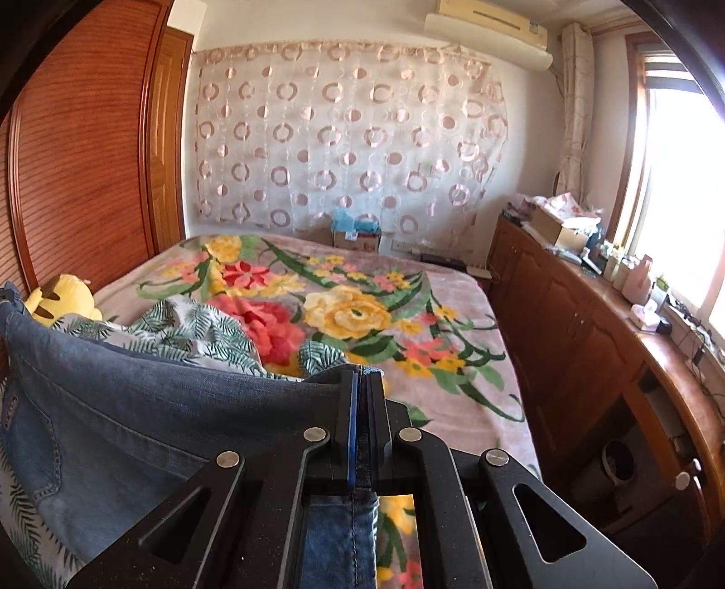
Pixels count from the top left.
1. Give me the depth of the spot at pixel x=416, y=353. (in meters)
0.761 m
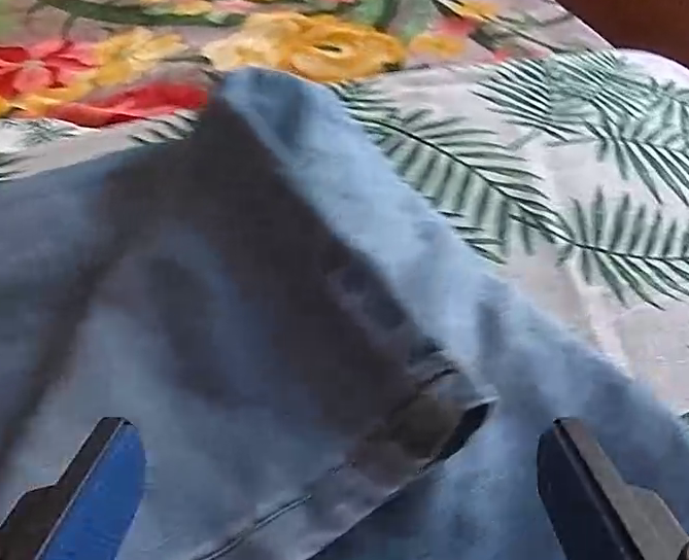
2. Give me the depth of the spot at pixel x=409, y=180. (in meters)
0.299 m
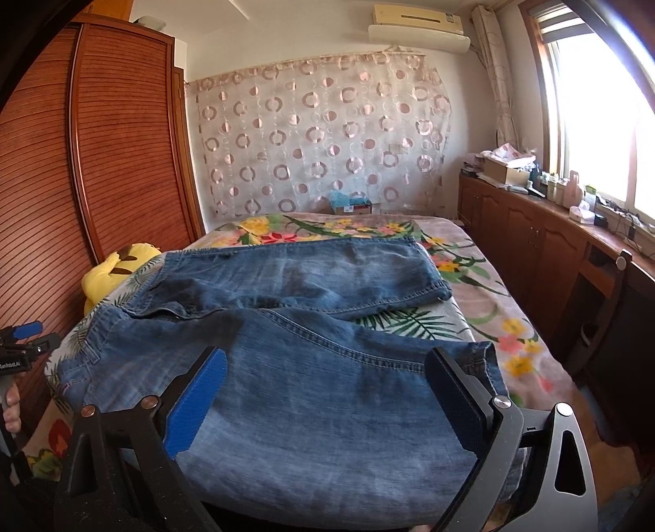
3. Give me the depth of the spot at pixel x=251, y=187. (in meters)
1.399 m
